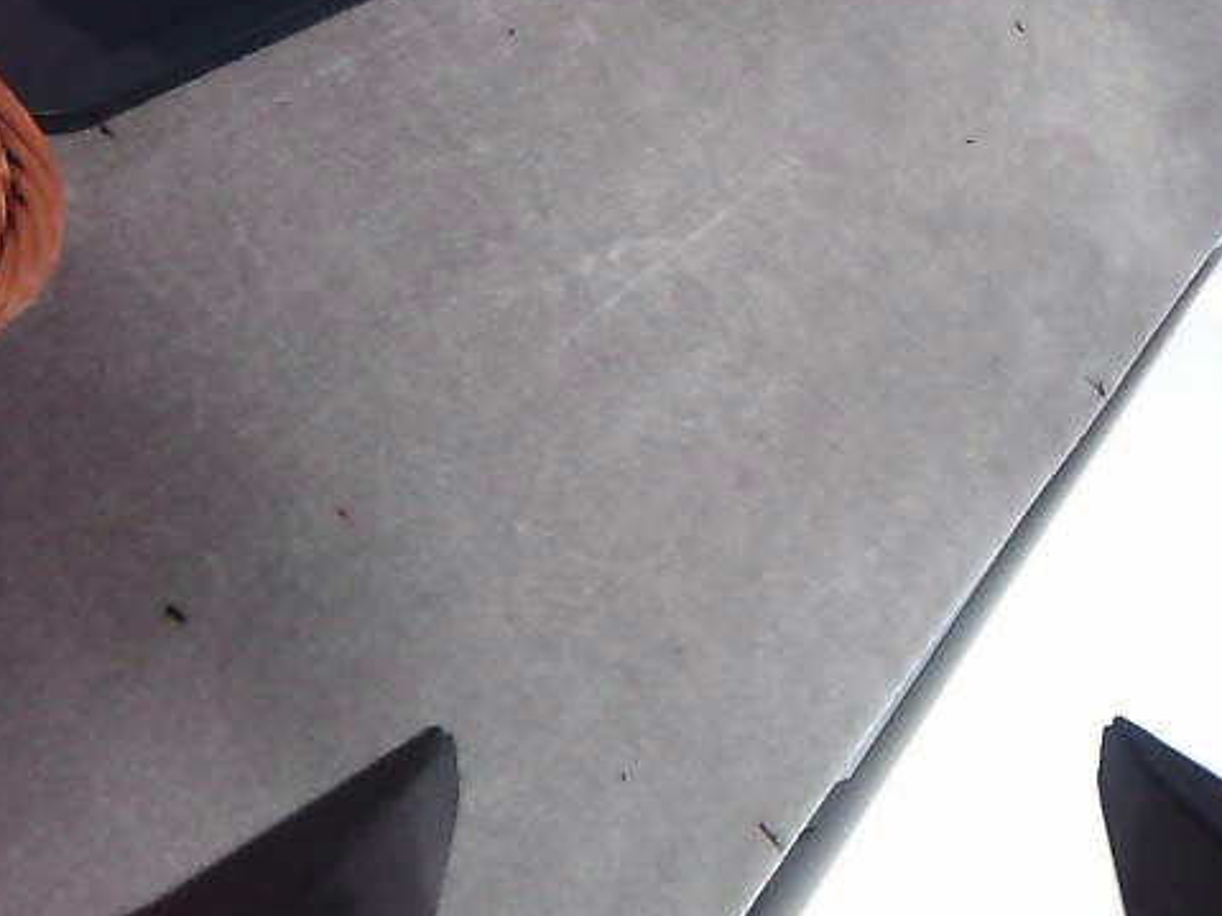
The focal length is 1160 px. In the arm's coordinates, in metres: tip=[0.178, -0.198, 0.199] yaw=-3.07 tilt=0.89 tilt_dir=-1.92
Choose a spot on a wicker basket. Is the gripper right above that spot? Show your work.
Wicker basket: at (6, 192)
Where the gripper would land: (443, 895)
Offset right in the picture ≈ -0.107 m
Offset up in the picture ≈ 0.112 m
Picture right, in the arm's axes = (cos(yaw), sin(yaw)) = (cos(-3.07), sin(-3.07)) = (-0.997, -0.072)
Picture up, in the arm's axes = (-sin(yaw), cos(yaw)) = (0.072, -0.997)
Move = offset right × picture right + offset up × picture up = -0.107 × (-0.997, -0.072) + 0.112 × (0.072, -0.997) = (0.115, -0.104) m
New position = tip + move = (0.178, -0.198) + (0.115, -0.104) = (0.293, -0.302) m
Distance to move = √(0.115² + (-0.104)²) = 0.155 m
Lined up (within 0.02 m)? 0.155 ≥ 0.02, so no
